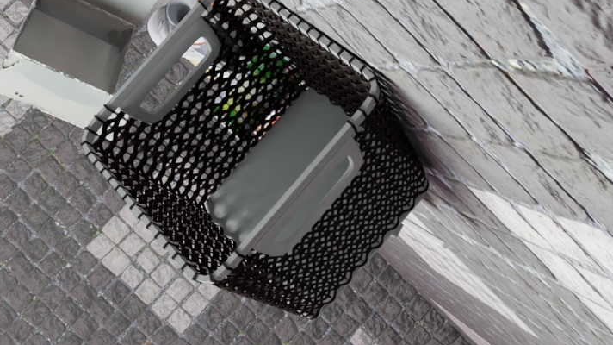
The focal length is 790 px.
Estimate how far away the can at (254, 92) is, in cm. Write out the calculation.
Opposite edges: (288, 57), (225, 128)
Physical size ≈ 12.3 cm
Size in the image = √((288 - 225)² + (128 - 57)²) = 95 px
Depth = focal length × physical size / size in the image = 790 × 12.3 / 95 = 102.3 cm
